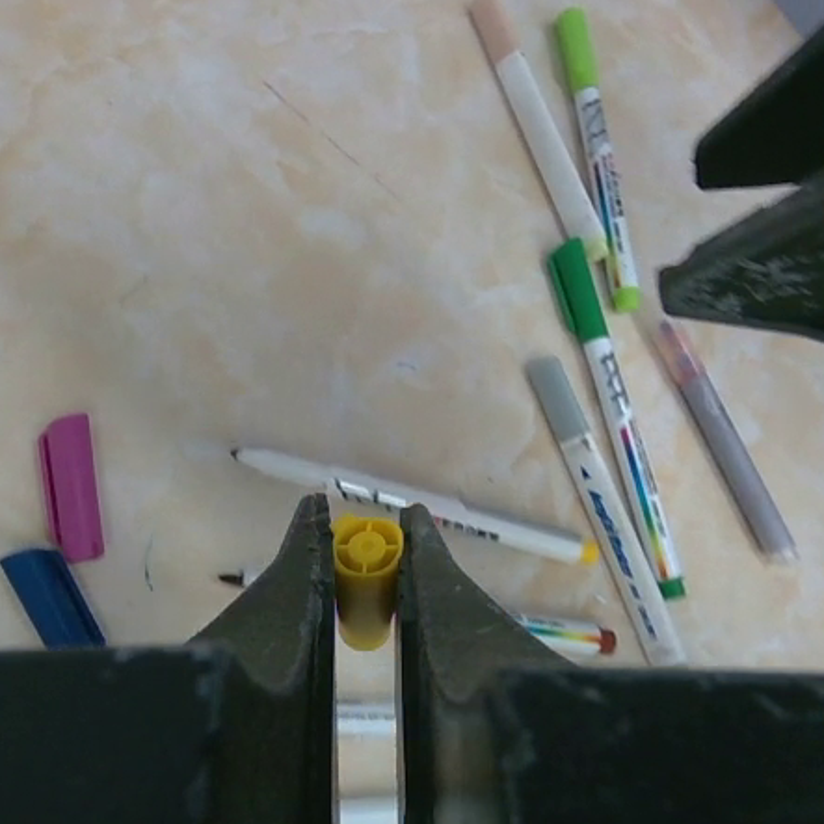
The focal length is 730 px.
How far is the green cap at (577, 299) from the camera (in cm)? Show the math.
True size ≈ 3.8 cm
Edge pixels: (562, 247), (589, 340)
Size in the image = √((589 - 562)² + (340 - 247)²) = 97 px
Depth = focal length · true size / size in the image = 730 · 3.8 / 97 = 28.6 cm
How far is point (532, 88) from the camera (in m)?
0.297
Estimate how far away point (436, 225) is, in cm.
27.7
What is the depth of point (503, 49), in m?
0.301
